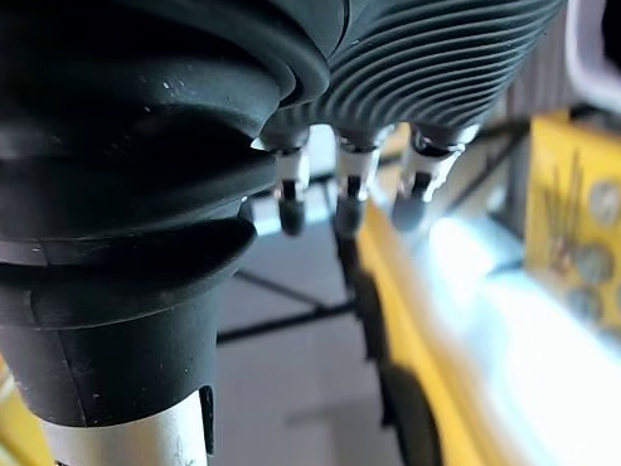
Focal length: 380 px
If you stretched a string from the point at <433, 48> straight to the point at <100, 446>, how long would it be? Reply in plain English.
Close to 10.3 centimeters.
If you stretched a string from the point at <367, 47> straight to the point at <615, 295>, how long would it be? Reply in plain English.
Close to 93.1 centimeters.
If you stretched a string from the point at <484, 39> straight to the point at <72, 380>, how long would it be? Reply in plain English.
Close to 10.3 centimeters.
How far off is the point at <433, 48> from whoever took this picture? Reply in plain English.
It's roughly 8.7 centimeters from the lens.
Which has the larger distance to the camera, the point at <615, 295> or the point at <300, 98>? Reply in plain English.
The point at <615, 295>.
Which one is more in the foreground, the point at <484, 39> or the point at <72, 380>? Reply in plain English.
The point at <72, 380>.
